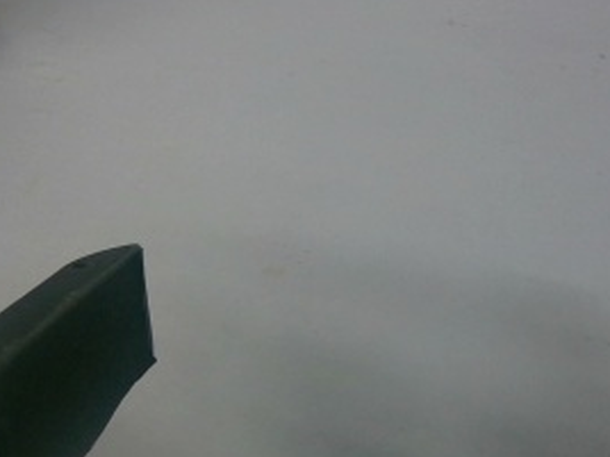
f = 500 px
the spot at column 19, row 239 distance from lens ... 17 cm
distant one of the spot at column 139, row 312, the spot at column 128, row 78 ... The spot at column 128, row 78
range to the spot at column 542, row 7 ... 21 cm
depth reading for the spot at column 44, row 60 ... 23 cm
